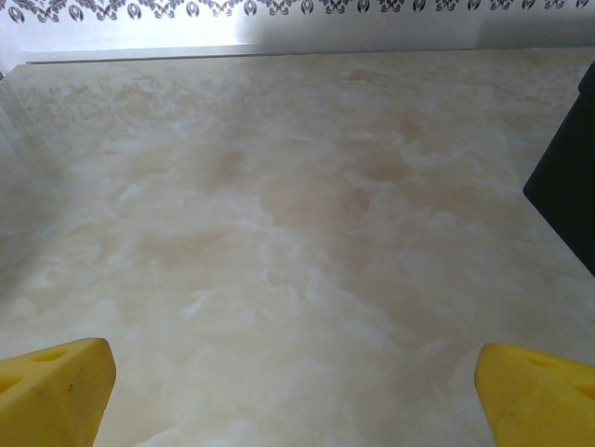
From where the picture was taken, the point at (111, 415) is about 6.0 in away.
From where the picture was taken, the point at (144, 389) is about 6.3 in away.
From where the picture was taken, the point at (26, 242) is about 8.6 in away.
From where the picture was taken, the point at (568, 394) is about 2.6 in away.
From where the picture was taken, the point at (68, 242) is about 8.6 in away.
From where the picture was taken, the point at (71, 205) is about 9.5 in away.
